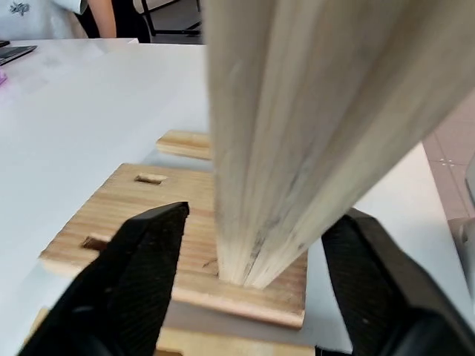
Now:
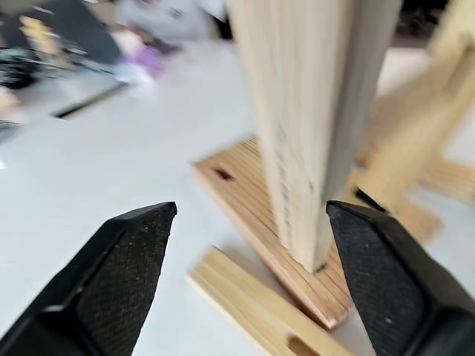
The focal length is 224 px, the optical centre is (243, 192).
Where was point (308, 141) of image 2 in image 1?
moved
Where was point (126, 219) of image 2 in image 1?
on the gripper
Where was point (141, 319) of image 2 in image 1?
on the gripper
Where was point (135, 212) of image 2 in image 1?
on the gripper
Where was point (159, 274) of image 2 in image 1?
on the gripper
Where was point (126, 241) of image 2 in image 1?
on the gripper
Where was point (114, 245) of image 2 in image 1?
on the gripper
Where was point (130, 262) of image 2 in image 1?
on the gripper
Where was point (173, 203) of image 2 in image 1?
on the gripper
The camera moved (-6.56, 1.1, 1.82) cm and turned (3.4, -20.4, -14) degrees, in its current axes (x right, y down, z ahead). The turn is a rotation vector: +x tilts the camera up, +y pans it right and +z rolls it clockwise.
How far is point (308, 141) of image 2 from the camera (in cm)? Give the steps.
In image 1: it moved, so can't triangulate
Estimated depth ≈ 9.2 cm
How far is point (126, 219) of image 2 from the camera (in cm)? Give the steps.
In image 1: it moves with the camera, so can't triangulate
Estimated depth ≈ 7.1 cm
